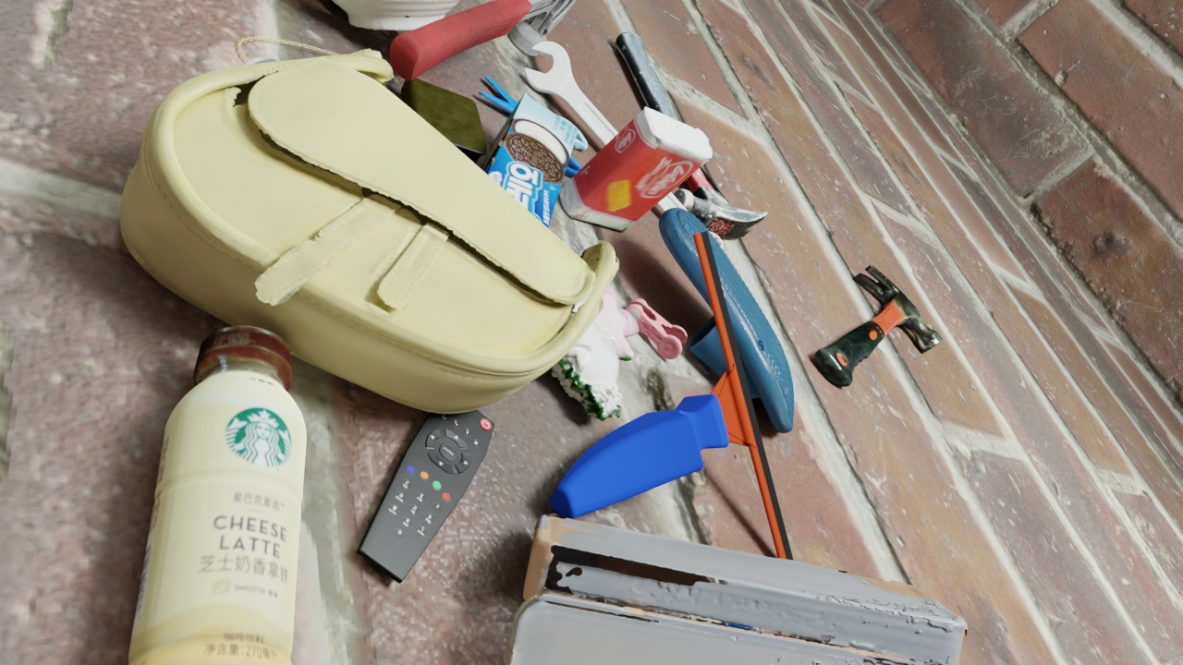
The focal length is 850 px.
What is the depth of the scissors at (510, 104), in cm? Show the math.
Opposite edges: (482, 78), (582, 165)
Real size across the line of sight ~ 12.2 cm
Size in the image = sqrt((582 - 482)**2 + (165 - 78)**2) = 133 px
Depth = focal length * real size / size in the image = 850 * 12.2 / 133 = 78.0 cm
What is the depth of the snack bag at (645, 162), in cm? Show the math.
Opposite edges: (585, 222), (686, 124)
Real size across the line of sight ~ 11.9 cm
Size in the image = sqrt((686 - 585)**2 + (222 - 124)**2) = 141 px
Depth = focal length * real size / size in the image = 850 * 11.9 / 141 = 71.7 cm
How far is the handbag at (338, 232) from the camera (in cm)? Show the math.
Opposite edges: (171, 90), (526, 385)
Real size across the line of sight ~ 24.2 cm
Size in the image = sqrt((526 - 171)**2 + (385 - 90)**2) = 462 px
Depth = focal length * real size / size in the image = 850 * 24.2 / 462 = 44.5 cm
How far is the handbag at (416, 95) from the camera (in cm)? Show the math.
Opposite edges: (244, 37), (485, 147)
Real size across the line of sight ~ 19.3 cm
Size in the image = sqrt((485 - 244)**2 + (147 - 37)**2) = 265 px
Depth = focal length * real size / size in the image = 850 * 19.3 / 265 = 61.9 cm
